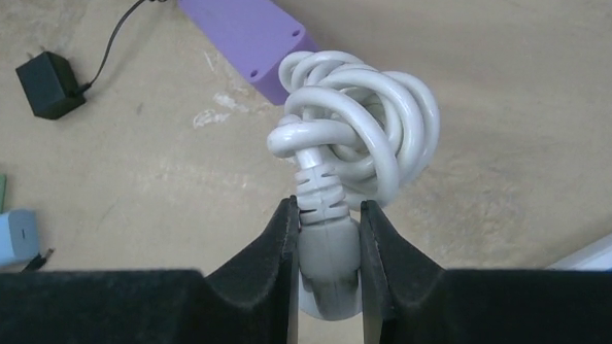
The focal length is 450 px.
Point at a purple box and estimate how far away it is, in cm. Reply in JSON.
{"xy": [252, 32], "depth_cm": 30.1}
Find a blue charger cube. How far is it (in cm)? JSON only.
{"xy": [1, 240], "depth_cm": 35.8}
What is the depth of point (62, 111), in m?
0.393
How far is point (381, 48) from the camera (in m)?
0.377
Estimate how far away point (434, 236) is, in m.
0.349
